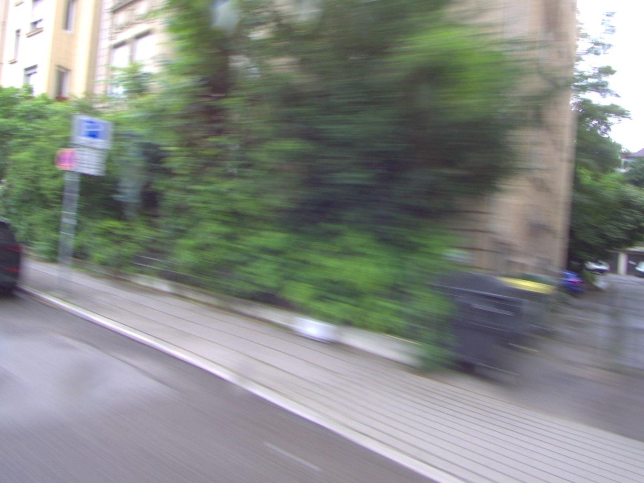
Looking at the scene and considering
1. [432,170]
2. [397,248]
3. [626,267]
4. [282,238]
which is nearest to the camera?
[432,170]

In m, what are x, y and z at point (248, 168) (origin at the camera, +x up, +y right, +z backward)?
(1.60, -1.67, -9.15)

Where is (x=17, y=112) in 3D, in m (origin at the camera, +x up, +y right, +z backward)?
(4.37, -10.79, -14.17)

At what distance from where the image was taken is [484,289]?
17.8 ft

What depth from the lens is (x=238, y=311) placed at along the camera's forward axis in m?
7.75

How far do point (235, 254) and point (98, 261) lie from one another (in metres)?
5.16

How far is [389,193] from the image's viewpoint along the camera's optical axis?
5755 millimetres

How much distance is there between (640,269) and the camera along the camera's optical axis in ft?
127

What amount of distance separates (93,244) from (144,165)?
3.64 m

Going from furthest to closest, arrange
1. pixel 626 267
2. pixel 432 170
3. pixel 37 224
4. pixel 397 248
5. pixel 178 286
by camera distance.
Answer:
pixel 626 267 → pixel 37 224 → pixel 178 286 → pixel 397 248 → pixel 432 170

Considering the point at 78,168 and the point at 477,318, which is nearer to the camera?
the point at 477,318

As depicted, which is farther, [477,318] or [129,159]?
[129,159]

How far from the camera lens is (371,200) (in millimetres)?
6118

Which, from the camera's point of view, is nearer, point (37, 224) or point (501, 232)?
point (501, 232)

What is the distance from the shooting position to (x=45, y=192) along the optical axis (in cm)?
1263

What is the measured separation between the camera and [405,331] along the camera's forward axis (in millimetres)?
6223

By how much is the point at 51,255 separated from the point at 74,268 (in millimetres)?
1526

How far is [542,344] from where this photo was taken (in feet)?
28.8

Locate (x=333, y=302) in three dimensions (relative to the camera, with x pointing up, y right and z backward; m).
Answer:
(-1.00, 0.20, -6.71)

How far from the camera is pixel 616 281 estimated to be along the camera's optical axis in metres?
35.5

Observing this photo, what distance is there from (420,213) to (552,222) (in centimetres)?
1332

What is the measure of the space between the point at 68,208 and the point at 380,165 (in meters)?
11.2

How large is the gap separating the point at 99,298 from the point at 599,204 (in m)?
30.3
